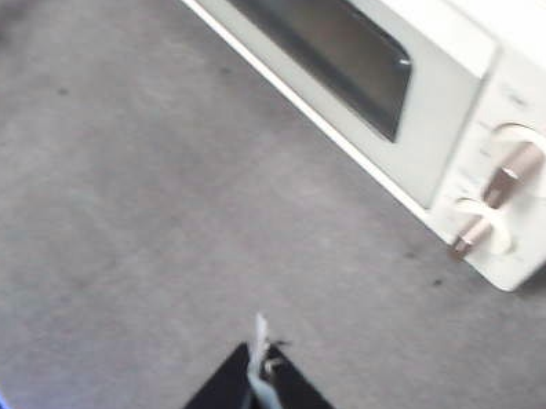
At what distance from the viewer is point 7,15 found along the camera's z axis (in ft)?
1.603

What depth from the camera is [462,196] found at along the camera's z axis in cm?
31.7

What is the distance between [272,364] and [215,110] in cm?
35.0

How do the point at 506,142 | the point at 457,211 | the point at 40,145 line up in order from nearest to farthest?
the point at 506,142 < the point at 457,211 < the point at 40,145

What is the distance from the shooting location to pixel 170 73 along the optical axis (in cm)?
46.2

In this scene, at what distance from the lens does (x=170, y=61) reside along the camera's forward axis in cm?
46.6

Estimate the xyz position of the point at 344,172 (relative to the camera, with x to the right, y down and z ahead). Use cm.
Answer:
(4.8, -2.1, 42.5)

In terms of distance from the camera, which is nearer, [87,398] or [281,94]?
[87,398]

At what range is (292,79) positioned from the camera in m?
0.389

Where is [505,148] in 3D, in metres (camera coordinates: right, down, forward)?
(0.095, -0.023, 0.259)

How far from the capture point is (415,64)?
27.2 centimetres

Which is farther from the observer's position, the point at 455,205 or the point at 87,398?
the point at 87,398

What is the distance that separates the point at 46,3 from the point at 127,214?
195mm

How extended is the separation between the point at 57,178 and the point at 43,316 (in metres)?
0.098

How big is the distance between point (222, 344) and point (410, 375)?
11.5 cm

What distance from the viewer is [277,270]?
40.0cm

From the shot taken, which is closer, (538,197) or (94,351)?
(538,197)

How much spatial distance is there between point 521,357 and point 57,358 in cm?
28.4

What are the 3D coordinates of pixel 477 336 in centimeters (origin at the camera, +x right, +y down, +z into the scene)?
(12.4, 8.1, 37.8)

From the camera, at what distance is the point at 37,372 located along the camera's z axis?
1.244 ft

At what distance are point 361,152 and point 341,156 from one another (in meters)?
0.046

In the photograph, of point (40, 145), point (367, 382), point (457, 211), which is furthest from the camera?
point (40, 145)

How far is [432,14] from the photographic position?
9.38 inches
